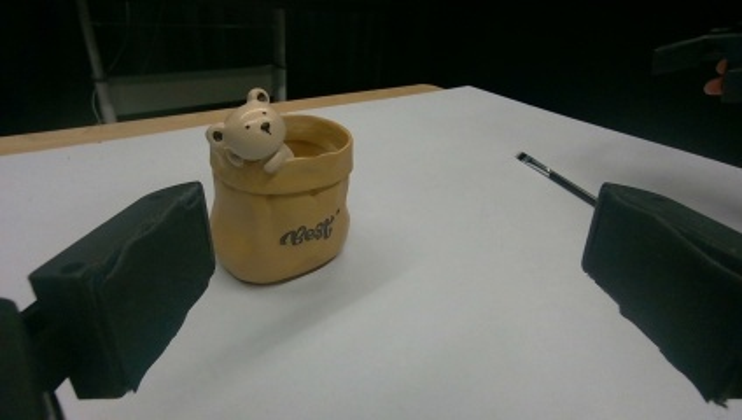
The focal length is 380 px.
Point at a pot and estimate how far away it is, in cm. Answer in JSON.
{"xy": [282, 205], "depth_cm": 19.3}
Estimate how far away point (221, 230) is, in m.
0.207
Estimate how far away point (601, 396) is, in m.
0.176
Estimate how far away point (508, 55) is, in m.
1.024
